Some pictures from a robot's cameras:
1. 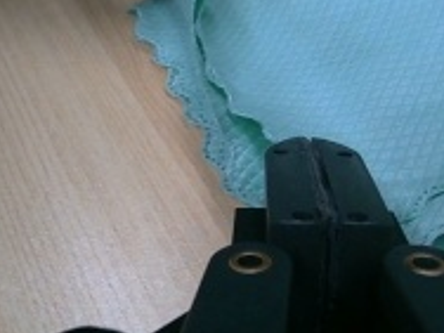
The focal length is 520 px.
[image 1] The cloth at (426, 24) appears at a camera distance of 0.147 m.
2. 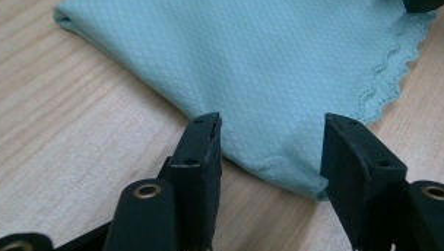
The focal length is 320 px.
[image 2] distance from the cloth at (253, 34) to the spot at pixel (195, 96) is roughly 0.042 m
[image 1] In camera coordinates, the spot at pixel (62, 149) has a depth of 0.161 m.
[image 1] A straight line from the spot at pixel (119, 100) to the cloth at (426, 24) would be 0.096 m long.
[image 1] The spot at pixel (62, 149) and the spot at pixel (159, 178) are 0.035 m apart.
